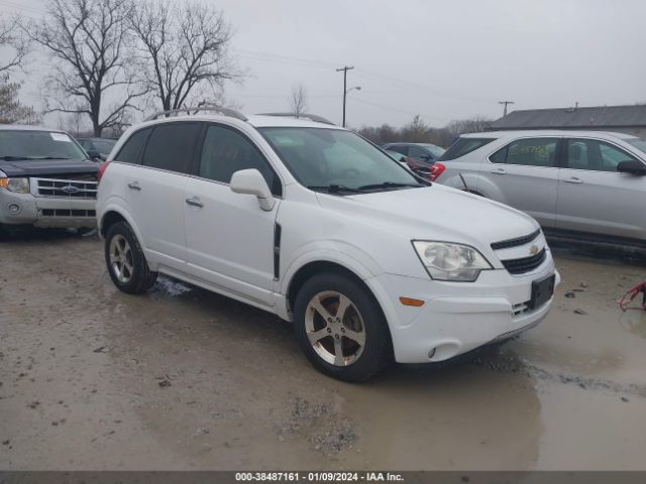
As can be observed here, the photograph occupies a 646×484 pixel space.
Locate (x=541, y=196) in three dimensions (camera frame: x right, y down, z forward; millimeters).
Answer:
(2991, -629, 7234)

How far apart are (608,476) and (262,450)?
174 centimetres

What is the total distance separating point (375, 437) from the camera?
293 cm

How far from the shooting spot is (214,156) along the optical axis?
14.3ft

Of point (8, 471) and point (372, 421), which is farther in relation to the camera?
point (372, 421)

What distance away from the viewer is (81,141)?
17453 millimetres

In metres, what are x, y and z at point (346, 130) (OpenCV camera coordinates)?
(0.22, -1.05, 4.96)

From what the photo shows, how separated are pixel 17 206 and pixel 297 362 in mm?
5457

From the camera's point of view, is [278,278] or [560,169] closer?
[278,278]

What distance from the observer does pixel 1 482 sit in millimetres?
2506

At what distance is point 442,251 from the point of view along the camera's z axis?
3143mm

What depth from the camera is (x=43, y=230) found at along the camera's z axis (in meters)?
8.80

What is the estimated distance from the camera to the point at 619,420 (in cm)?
313

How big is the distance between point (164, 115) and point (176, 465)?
3548 mm

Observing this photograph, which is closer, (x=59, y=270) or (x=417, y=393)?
(x=417, y=393)

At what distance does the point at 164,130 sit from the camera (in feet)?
16.2

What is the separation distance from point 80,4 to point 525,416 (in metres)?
42.3

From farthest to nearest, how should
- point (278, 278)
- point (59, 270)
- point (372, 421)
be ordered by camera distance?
point (59, 270)
point (278, 278)
point (372, 421)

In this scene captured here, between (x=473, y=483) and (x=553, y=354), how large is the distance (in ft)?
6.11

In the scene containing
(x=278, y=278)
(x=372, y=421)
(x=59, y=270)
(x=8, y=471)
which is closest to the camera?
(x=8, y=471)

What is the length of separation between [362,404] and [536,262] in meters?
1.52

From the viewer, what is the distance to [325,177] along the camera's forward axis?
3939mm

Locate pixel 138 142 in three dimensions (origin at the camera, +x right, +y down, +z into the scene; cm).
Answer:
(-180, -97, 518)
